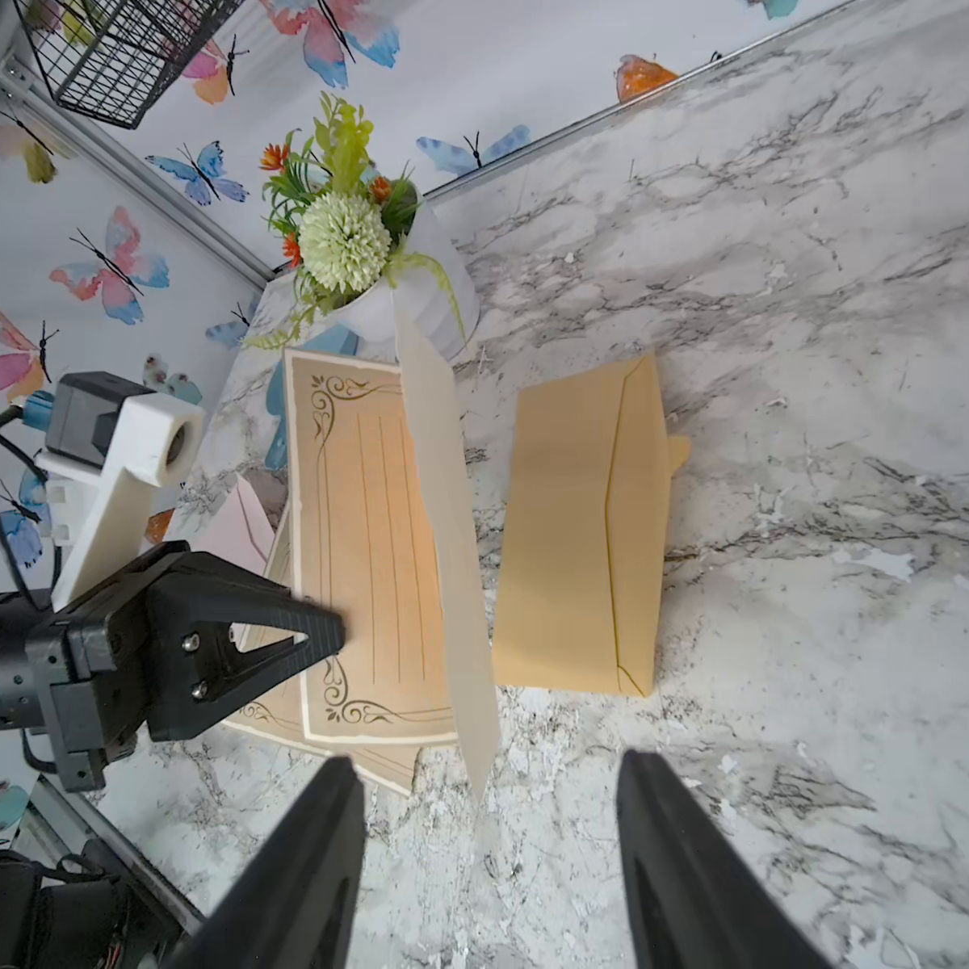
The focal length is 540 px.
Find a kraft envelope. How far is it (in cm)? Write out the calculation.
Position in the image: (598, 459)
Endpoints: (575, 690), (609, 364)
Size in pixels = sqrt((609 - 575)^2 + (690 - 364)^2) = 328 px
True size ≈ 21.2 cm
Depth = focal length * true size / size in pixels = 540 * 21.2 / 328 = 34.9 cm
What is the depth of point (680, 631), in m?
0.310
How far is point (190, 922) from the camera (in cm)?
45.0
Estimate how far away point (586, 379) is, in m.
0.405
